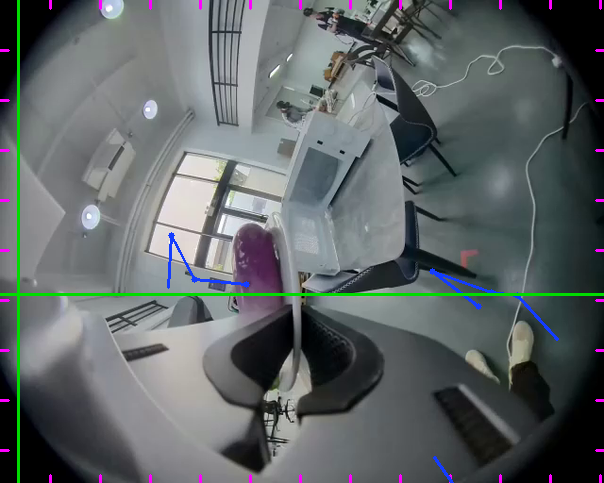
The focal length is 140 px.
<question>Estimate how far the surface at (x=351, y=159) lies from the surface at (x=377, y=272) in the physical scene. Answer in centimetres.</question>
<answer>48 centimeters</answer>
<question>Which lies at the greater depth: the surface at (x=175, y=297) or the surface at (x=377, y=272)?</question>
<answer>The surface at (x=175, y=297)</answer>
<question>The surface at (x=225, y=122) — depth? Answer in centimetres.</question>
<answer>351 centimeters</answer>
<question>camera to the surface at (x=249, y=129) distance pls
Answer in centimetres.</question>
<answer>362 centimeters</answer>
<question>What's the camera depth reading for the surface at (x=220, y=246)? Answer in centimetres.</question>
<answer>362 centimeters</answer>
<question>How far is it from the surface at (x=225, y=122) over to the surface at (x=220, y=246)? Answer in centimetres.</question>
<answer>392 centimeters</answer>
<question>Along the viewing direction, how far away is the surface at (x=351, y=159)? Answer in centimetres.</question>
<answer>55 centimeters</answer>
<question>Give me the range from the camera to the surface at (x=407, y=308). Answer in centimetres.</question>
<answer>81 centimeters</answer>
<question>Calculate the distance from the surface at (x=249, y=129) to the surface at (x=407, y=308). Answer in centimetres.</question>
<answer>533 centimeters</answer>
